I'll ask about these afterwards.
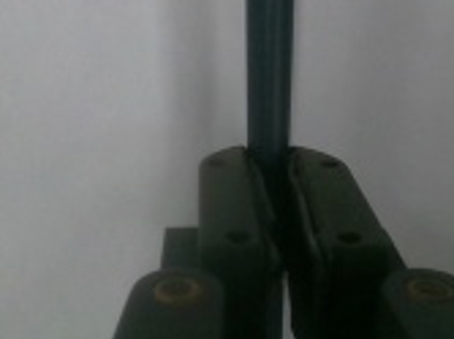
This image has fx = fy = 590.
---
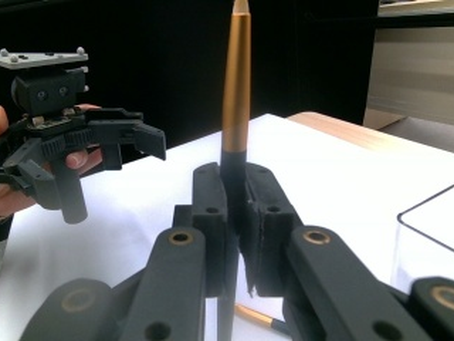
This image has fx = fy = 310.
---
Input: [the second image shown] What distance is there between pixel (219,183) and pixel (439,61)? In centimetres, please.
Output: It's about 161.0 cm.
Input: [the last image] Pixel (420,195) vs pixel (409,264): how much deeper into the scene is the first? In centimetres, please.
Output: About 16.6 cm further away.
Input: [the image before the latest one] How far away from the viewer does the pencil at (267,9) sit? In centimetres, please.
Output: About 8.8 cm.
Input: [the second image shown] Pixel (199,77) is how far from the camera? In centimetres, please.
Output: I'd say 114.7 cm.
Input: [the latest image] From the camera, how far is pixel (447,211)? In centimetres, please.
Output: Its depth is about 20.0 cm.
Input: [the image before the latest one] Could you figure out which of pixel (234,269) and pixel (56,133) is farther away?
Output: I think pixel (56,133).
